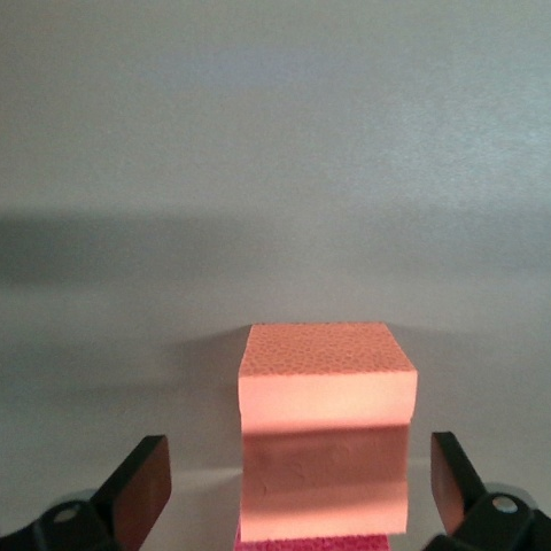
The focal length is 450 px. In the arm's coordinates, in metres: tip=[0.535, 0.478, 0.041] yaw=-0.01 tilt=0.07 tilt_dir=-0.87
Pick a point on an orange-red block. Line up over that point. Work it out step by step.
Orange-red block: pixel (325, 403)
Spot straight below the gripper: (301, 439)
Gap right in the image ≈ 0.009 m
Gap up in the image ≈ 0.024 m
Image right, in the arm's axes = (cos(yaw), sin(yaw)) = (cos(-0.01), sin(-0.01)) = (1.000, -0.010)
Image up, in the arm's axes = (-sin(yaw), cos(yaw)) = (0.010, 1.000)
Move = gap right · image right + gap up · image up = 0.009 · (1.000, -0.010) + 0.024 · (0.010, 1.000) = (0.009, 0.024) m
Goal = tip + move = (0.535, 0.478) + (0.009, 0.024) = (0.544, 0.502) m
Length of the move = √(0.009² + 0.024²) = 0.026 m
Already lined up (within 0.02 m)? 0.026 ≥ 0.02, so no
